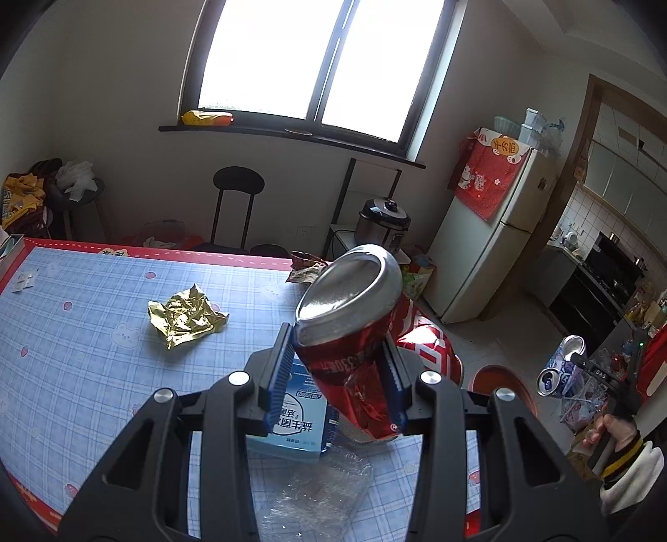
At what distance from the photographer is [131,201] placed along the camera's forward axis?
1.016m

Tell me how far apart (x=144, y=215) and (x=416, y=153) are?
1706 mm

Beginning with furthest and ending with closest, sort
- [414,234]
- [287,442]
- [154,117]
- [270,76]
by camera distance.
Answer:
[414,234], [270,76], [154,117], [287,442]

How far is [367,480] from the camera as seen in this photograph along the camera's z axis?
27.4 centimetres

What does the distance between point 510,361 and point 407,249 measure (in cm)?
128.6

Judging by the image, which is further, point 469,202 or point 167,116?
point 469,202

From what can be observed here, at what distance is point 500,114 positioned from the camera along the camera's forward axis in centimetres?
141.6

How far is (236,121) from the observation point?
1.122 metres

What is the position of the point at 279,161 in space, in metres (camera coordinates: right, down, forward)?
(-0.286, -0.556, 1.252)

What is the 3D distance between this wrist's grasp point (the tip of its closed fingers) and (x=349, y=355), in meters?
0.036

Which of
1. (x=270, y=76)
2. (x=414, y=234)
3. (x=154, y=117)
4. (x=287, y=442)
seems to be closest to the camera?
(x=287, y=442)

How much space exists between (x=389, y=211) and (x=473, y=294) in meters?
0.933

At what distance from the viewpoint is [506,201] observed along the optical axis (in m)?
1.256

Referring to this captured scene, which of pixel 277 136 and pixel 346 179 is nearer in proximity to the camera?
pixel 277 136

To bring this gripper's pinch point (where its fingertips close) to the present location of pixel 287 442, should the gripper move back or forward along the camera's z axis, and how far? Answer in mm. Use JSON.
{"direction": "forward", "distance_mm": 132}

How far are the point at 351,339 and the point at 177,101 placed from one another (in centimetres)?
132.5

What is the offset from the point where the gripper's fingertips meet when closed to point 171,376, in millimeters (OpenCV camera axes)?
(-258, 139, 192)

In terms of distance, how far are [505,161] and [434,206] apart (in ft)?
2.275

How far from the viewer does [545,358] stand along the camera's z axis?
172.6 centimetres

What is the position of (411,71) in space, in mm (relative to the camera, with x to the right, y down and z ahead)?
(508, -1283, 1271)

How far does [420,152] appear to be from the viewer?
1.523 metres

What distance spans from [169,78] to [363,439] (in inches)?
56.99

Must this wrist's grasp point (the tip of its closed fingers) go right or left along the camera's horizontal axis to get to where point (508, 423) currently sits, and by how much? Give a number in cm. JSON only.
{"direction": "right", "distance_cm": 4.8}

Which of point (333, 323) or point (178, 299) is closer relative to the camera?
point (333, 323)

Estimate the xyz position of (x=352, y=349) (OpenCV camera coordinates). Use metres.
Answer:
(0.007, 0.031, 0.094)

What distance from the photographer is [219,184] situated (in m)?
1.067

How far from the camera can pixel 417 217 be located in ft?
6.036
